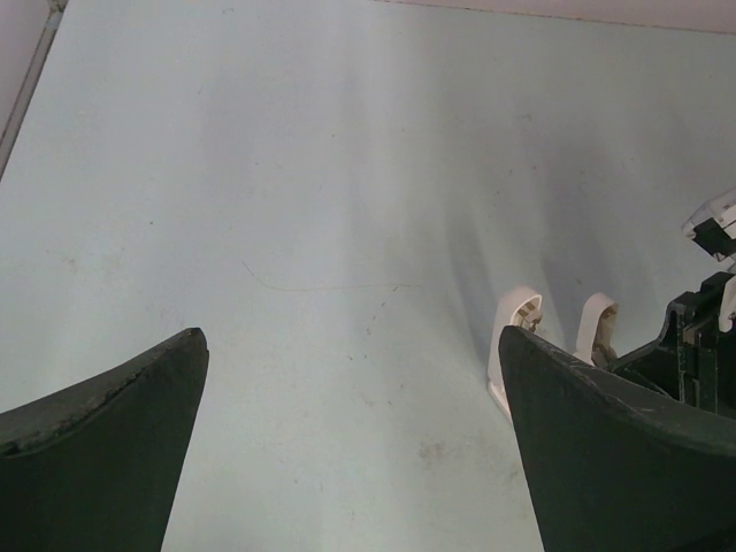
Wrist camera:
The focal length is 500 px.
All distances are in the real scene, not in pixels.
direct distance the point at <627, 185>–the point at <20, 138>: 61.9 cm
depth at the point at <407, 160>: 51.0 cm
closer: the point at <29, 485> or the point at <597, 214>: the point at <29, 485>
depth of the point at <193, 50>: 54.3 cm
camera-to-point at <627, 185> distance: 52.9 cm
